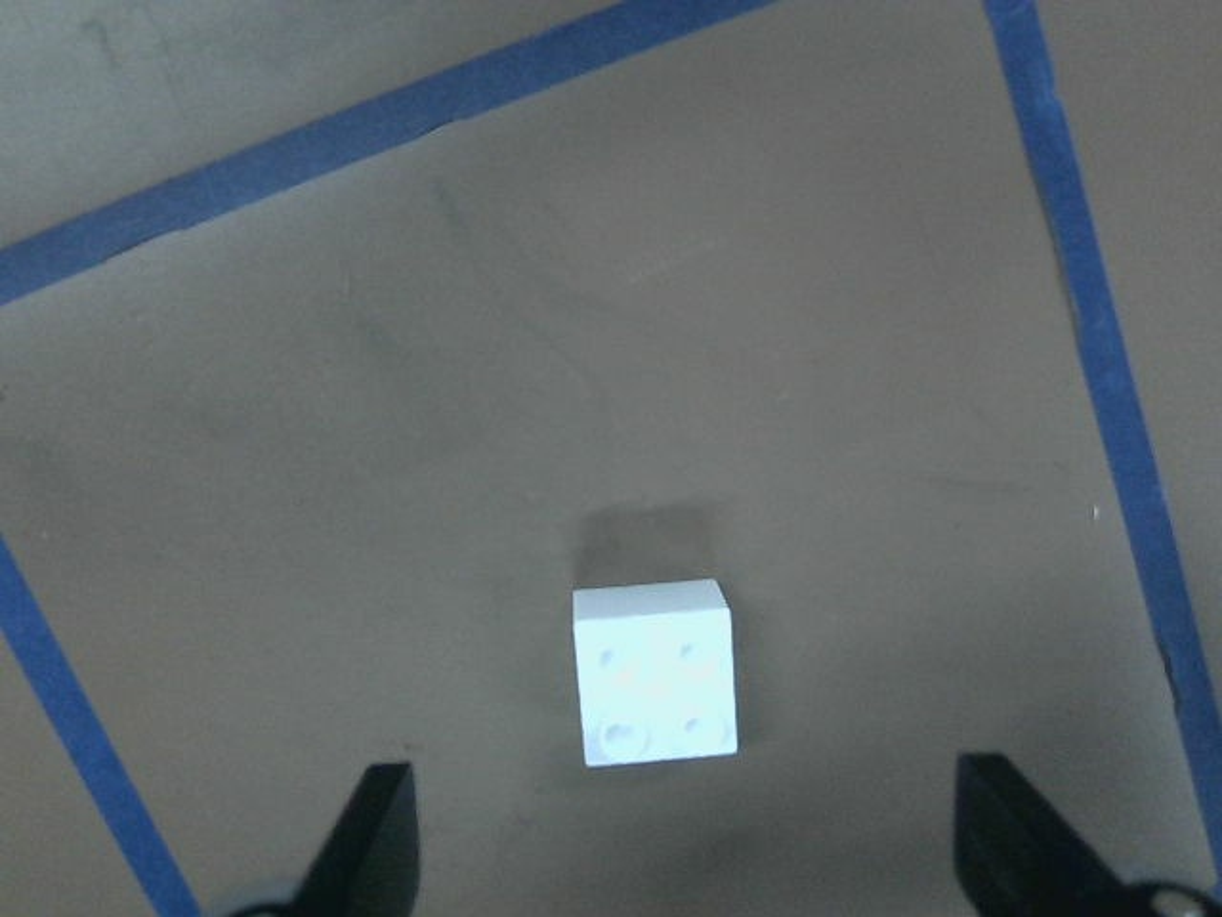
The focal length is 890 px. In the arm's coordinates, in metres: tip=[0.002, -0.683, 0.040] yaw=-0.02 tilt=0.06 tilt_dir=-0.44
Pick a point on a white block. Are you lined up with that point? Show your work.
White block: pixel (655, 648)
Going straight down, the gripper lands at: (667, 730)
Gap right in the image ≈ -0.001 m
Gap up in the image ≈ 0.017 m
Image right, in the arm's axes = (cos(yaw), sin(yaw)) = (cos(-0.02), sin(-0.02)) = (1.000, -0.020)
Image up, in the arm's axes = (-sin(yaw), cos(yaw)) = (0.020, 1.000)
Move = gap right * image right + gap up * image up = -0.001 * (1.000, -0.020) + 0.017 * (0.020, 1.000) = (-0.001, 0.017) m
New position = tip + move = (0.002, -0.683) + (-0.001, 0.017) = (0.001, -0.666) m
Length of the move = sqrt((-0.001)^2 + 0.017^2) = 0.017 m
Lined up (within 0.02 m)? 0.017 < 0.02, so yes
